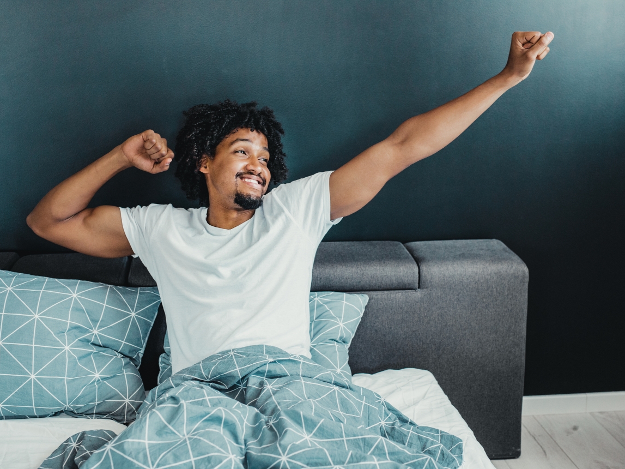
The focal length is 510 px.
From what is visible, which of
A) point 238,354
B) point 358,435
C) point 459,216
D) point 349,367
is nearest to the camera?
point 358,435

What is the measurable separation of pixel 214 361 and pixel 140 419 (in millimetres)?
272

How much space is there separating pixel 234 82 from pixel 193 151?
34 cm

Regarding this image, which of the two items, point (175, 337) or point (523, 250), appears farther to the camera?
point (523, 250)

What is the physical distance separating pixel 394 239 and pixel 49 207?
4.02ft

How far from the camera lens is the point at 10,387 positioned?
1.47 m

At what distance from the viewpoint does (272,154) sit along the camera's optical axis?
5.95 feet

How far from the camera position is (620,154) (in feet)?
6.50

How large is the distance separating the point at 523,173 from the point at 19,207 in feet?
6.24

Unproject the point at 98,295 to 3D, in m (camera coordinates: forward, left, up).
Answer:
(1.62, 0.67, -0.19)

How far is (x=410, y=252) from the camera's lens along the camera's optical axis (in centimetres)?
188

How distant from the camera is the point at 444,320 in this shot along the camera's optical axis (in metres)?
1.80

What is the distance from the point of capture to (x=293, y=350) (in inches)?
58.0

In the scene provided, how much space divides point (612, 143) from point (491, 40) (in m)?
0.63

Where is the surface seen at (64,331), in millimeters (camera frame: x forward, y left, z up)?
(1544, 744, -291)

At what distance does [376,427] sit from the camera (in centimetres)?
123

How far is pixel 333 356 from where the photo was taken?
1.59m

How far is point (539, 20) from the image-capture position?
1.86m

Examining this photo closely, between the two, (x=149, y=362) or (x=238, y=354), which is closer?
(x=238, y=354)

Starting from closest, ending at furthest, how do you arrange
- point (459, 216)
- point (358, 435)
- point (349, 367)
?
point (358, 435), point (349, 367), point (459, 216)

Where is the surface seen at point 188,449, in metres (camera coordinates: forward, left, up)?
(1.04, 0.25, -0.43)

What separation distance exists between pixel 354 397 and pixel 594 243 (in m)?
1.35

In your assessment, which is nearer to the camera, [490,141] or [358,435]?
[358,435]
